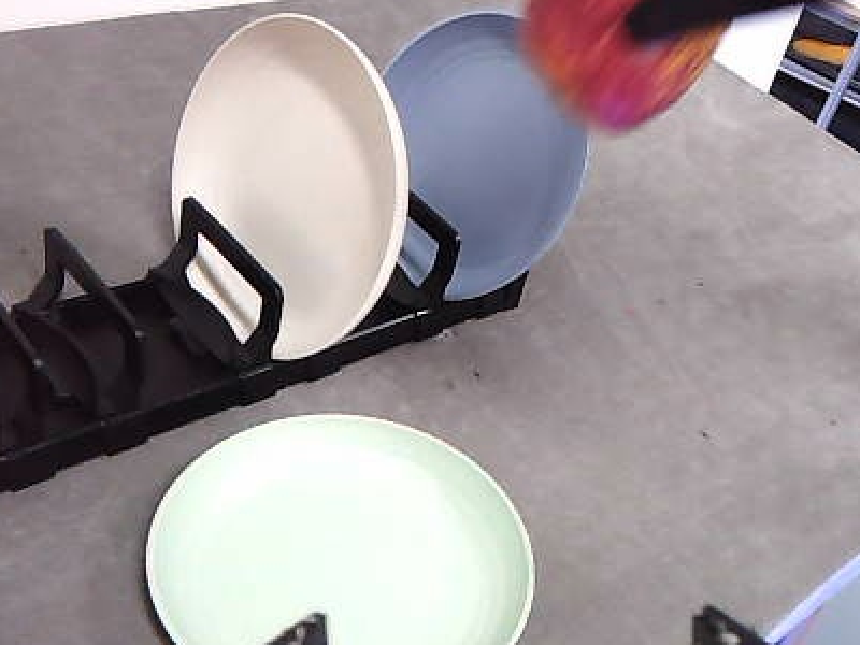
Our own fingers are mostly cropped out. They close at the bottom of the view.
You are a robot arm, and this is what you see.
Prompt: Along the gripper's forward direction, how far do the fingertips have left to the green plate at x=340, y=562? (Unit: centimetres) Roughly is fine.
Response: 36 cm

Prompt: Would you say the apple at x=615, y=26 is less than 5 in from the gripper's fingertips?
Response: Nope

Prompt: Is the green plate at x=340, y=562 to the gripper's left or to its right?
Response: Left

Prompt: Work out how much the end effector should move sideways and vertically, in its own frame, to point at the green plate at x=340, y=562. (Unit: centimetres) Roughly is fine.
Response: 9 cm to the left, 17 cm down

